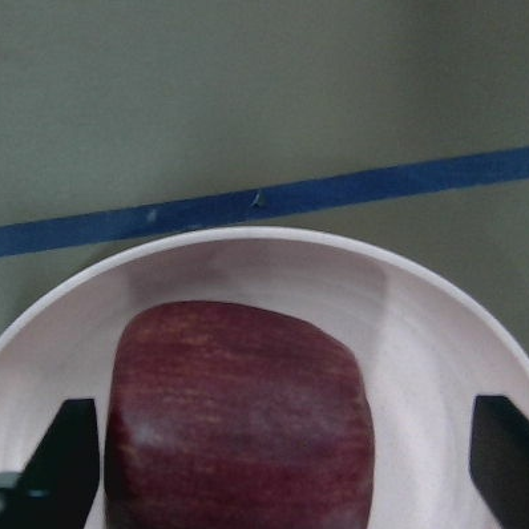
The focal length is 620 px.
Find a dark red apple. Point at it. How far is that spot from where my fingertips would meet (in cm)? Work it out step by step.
Where the fingertips would meet: pixel (282, 414), depth ≈ 15.9 cm
Dark red apple: pixel (241, 444), depth ≈ 13.5 cm
Ahead = object depth − fingertip depth = 13.5 − 15.9 = -2.4 cm
Right of the fingertips ≈ -1.1 cm
Down from the fingertips ≈ 0.1 cm
Total distance = √(ahead² + right² + down²) = √((-2.4)² + (-1.1)² + 0.1²) = 2.6 cm
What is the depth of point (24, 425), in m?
0.201
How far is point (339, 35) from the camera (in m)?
0.180
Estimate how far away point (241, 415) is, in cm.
13.7
